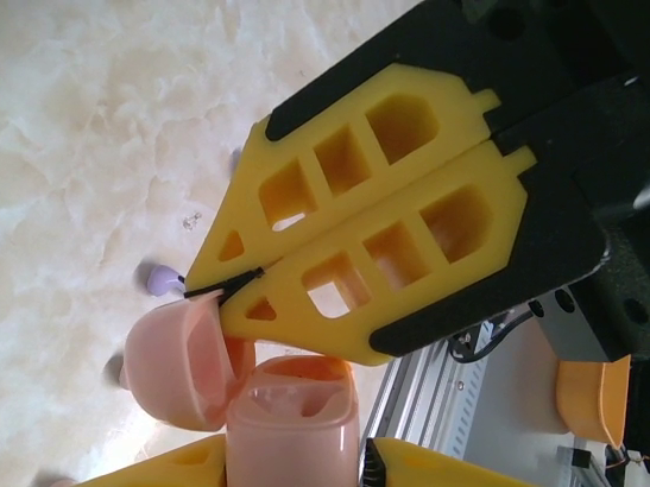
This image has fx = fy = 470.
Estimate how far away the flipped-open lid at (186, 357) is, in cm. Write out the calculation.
Physical size ≈ 2.5 cm
Endpoints: (155, 418), (222, 292)
Apparent size = √((222 - 155)² + (418 - 292)²) = 143 px
Depth = focal length × physical size / apparent size = 470 × 2.5 / 143 = 8.2 cm
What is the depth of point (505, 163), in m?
0.074
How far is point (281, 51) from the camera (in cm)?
32.2
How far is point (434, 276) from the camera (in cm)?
7.7
